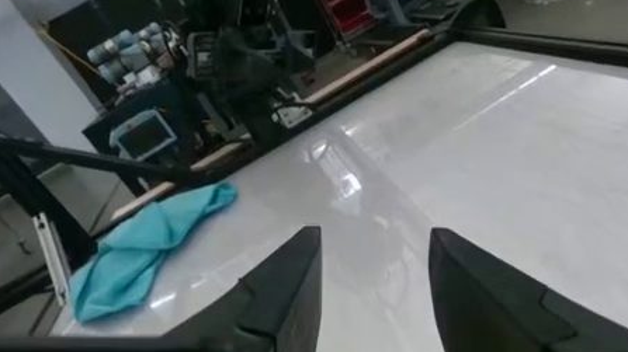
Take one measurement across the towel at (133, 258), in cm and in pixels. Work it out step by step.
Real span ≈ 22.4 cm
Endpoints: (78, 321), (194, 190)
Span in the image = √((194 − 78)² + (321 − 190)²) = 175 px
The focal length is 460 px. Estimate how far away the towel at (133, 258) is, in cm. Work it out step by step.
Depth = focal length × real span / span in the image = 460 × 22.4 / 175 = 58.9 cm
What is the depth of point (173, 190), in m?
0.803
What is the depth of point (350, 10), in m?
3.606
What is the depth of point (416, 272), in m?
0.371
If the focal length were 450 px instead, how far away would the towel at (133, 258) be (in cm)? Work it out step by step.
Depth = focal length × real span / span in the image = 450 × 22.4 / 175 = 57.6 cm
